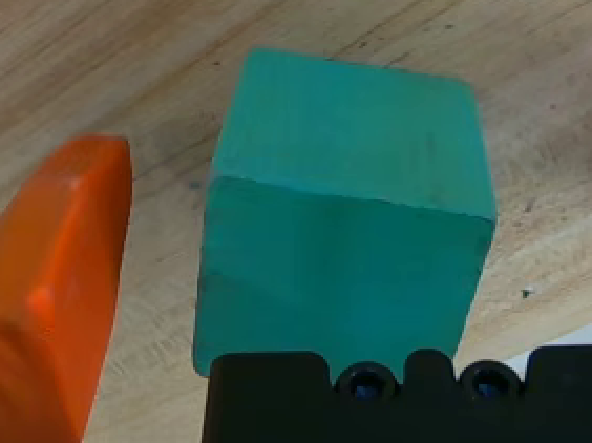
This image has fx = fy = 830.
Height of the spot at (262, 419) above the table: 8.2 cm
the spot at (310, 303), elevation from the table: 4.3 cm
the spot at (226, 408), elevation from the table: 8.0 cm
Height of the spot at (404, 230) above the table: 4.0 cm
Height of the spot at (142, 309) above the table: 0.0 cm
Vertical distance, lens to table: 13.2 cm
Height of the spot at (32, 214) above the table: 4.5 cm
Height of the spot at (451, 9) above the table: 0.0 cm
